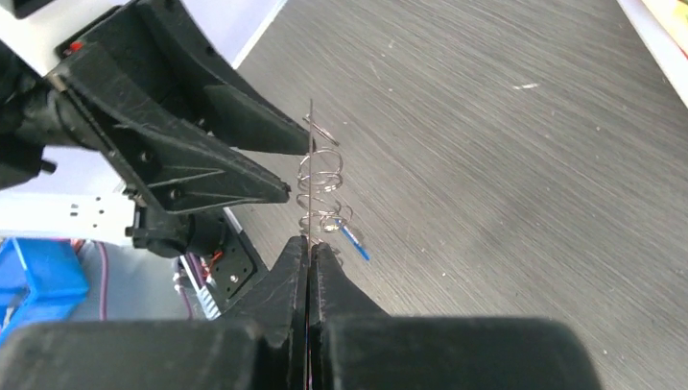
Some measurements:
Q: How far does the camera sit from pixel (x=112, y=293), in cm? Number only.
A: 74.9
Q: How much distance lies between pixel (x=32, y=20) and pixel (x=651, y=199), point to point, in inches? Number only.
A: 17.7
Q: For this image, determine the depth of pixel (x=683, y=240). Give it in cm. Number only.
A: 34.5
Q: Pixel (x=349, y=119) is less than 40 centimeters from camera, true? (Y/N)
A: N
